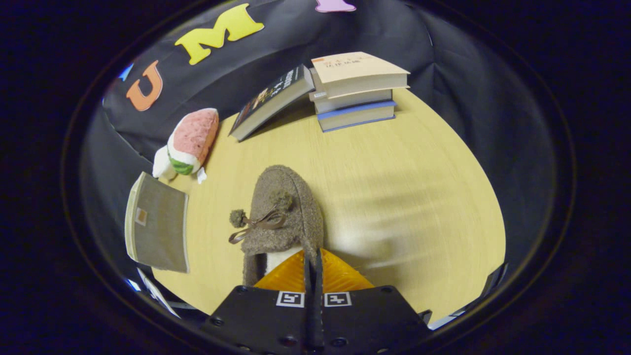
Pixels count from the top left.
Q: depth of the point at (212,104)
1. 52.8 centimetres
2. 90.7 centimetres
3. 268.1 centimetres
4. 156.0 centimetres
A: 1.
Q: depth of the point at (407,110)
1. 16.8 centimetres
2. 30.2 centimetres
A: 2.
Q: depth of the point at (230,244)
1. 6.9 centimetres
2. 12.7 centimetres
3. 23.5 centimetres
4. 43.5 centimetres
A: 3.
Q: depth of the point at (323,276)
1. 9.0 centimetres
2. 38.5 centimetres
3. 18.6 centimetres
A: 1.
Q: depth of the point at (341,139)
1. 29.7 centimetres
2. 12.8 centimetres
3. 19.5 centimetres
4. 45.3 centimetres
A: 1.
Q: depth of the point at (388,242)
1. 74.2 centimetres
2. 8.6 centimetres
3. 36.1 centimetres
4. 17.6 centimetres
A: 4.
